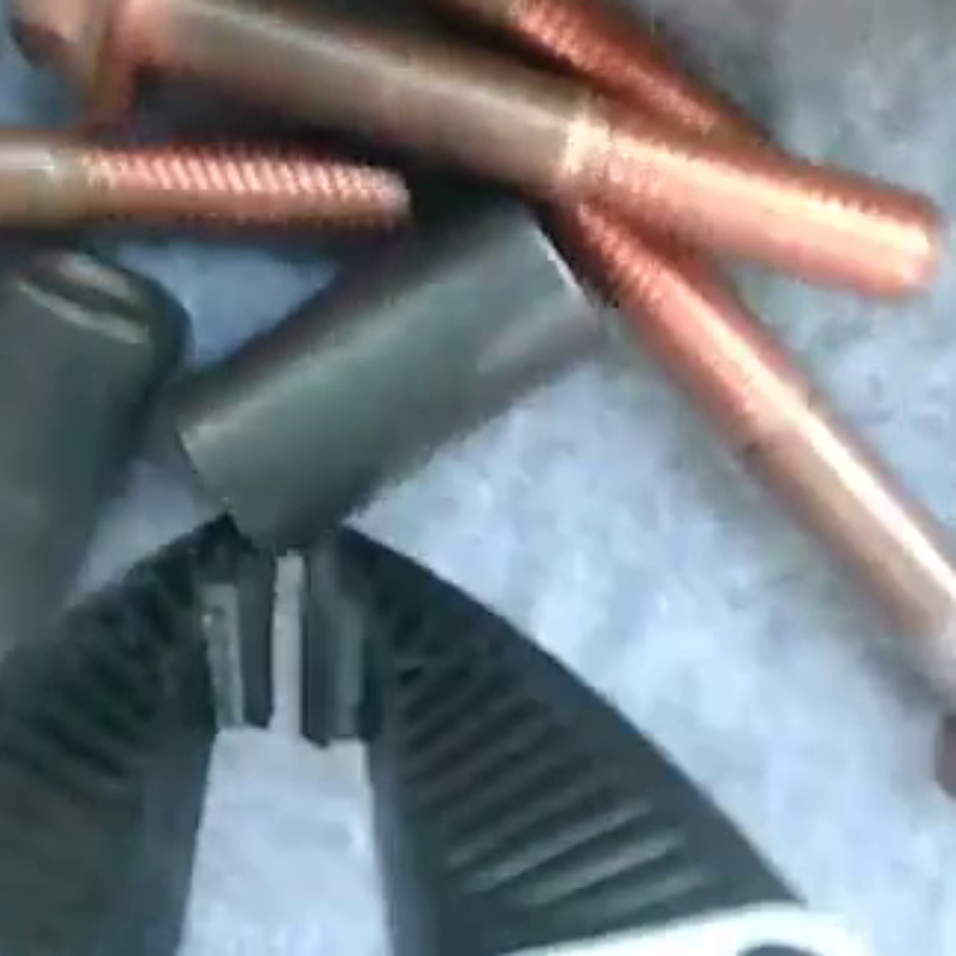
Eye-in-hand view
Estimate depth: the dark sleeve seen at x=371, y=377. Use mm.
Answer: About 114mm from the camera.
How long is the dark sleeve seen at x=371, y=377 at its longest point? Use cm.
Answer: I'd guess 3.6cm.
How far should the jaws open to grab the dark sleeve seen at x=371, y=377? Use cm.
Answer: Close to 1.7cm.
